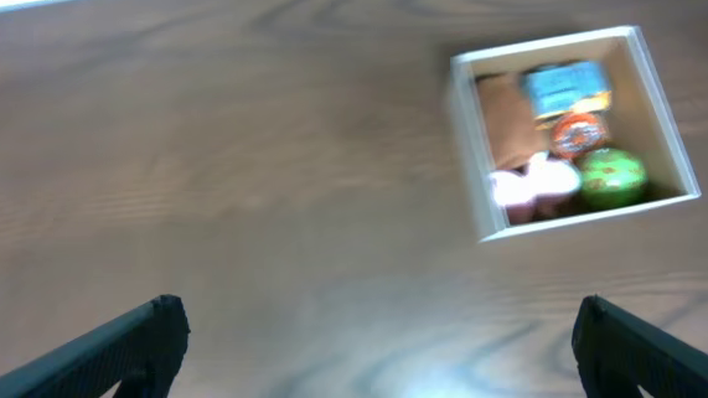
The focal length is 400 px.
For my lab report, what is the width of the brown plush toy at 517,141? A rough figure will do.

I'd estimate 5 centimetres.

